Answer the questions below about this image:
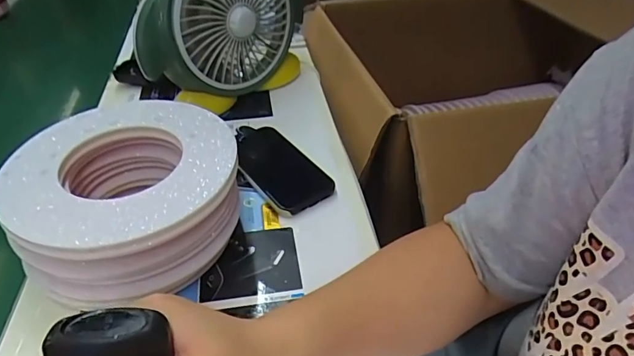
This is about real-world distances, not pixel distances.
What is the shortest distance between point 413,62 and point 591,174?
0.918 metres

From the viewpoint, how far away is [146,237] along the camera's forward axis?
0.325 metres

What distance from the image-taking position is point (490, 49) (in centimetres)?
117.1

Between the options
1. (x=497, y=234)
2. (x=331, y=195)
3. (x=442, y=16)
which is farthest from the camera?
(x=442, y=16)

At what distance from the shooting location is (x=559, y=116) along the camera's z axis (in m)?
0.306

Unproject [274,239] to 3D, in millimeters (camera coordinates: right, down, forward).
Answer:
(-44, 64, 454)

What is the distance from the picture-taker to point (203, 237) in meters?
0.388

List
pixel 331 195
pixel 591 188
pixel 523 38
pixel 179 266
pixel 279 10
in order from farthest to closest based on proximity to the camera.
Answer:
1. pixel 523 38
2. pixel 279 10
3. pixel 331 195
4. pixel 179 266
5. pixel 591 188

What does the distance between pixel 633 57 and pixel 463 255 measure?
0.184m

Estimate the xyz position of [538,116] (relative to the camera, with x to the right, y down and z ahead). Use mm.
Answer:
(274, -77, 545)

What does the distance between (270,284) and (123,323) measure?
0.204 metres

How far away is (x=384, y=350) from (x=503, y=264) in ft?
0.377

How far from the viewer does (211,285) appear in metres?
0.415

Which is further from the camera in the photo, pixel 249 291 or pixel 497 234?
pixel 249 291

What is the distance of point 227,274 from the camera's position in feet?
1.395

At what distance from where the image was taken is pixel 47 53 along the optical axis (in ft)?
4.970

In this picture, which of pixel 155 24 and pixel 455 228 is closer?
pixel 455 228

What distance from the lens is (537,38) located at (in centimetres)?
123.6

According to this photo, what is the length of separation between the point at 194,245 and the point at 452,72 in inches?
40.73

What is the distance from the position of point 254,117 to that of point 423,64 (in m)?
0.692

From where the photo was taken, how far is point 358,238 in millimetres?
495

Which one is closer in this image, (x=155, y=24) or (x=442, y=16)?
(x=155, y=24)

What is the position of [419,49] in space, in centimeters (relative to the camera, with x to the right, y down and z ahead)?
(25.6, -32.2, 109.8)
